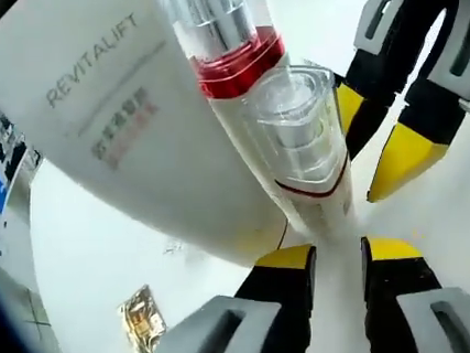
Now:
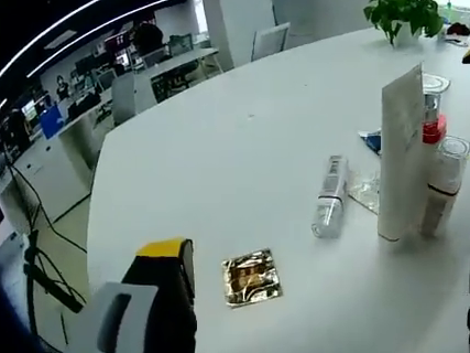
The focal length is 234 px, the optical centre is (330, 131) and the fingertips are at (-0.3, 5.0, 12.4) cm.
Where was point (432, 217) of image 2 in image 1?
[313, 222]
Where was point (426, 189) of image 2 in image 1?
[276, 185]
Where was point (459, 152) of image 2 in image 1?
[300, 108]
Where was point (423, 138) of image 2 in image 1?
[205, 88]
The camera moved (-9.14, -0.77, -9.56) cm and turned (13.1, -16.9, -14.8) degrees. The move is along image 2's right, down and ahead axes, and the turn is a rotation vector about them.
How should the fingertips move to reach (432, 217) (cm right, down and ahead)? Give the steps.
Match in image 1: (313, 222)
Lens distortion: too large to triangulate
Depth ≈ 20.2 cm
Right of the camera ≈ 10.0 cm
Down from the camera ≈ 8.4 cm
From the fingertips = (right, down, depth) - fingertips = (10.0, 8.4, 20.2) - (-0.3, 5.0, 12.4) = (10.3, 3.4, 7.8) cm
Between the fingers? no
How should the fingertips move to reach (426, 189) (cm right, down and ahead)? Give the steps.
Match in image 1: (276, 185)
Lens distortion: too large to triangulate
Depth ≈ 20.3 cm
Right of the camera ≈ 9.1 cm
Down from the camera ≈ 5.4 cm
From the fingertips = (right, down, depth) - fingertips = (9.1, 5.4, 20.3) - (-0.3, 5.0, 12.4) = (9.4, 0.4, 7.9) cm
Between the fingers? no
